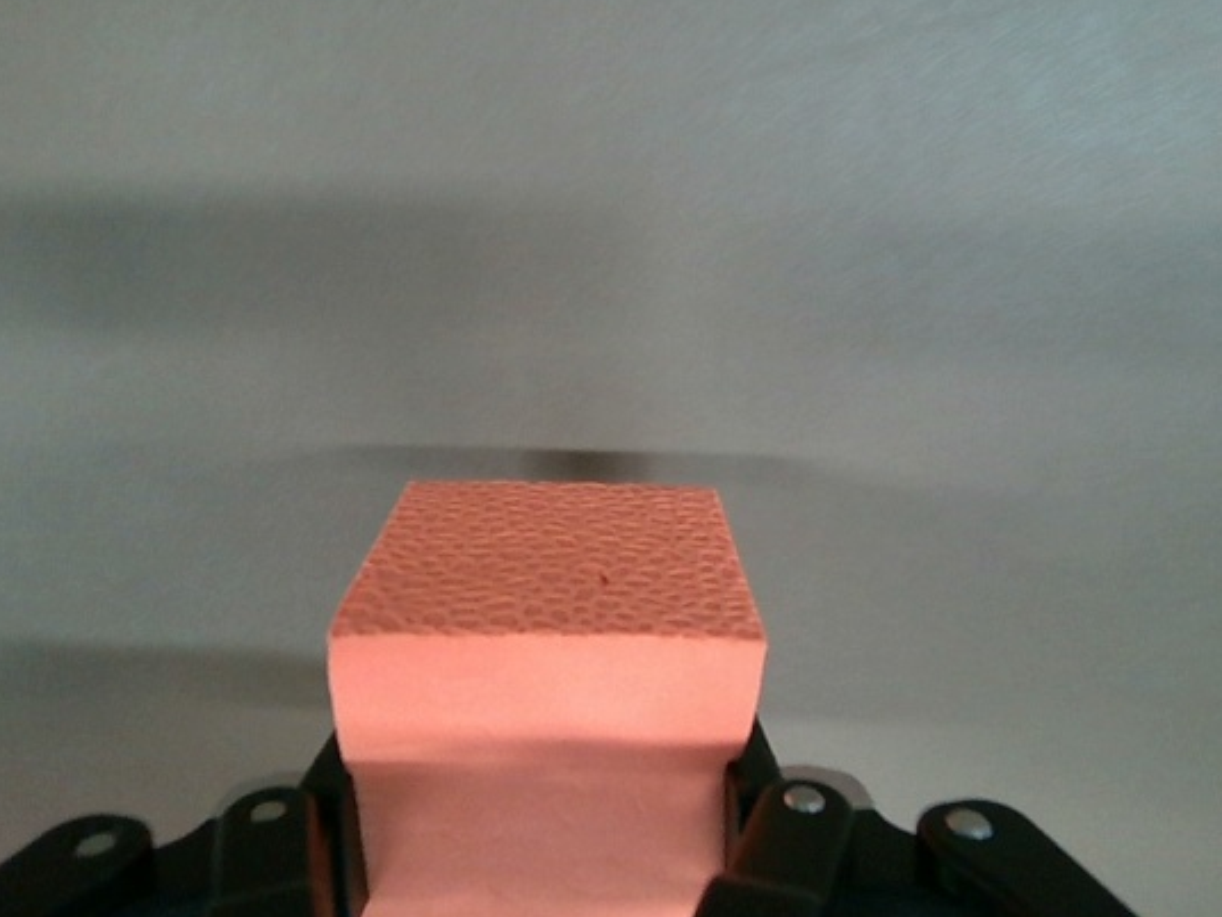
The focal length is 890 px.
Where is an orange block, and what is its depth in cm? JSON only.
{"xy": [548, 644], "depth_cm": 12.0}
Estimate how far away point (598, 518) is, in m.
0.158
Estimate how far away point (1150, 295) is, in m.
0.201
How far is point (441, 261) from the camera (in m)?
0.200
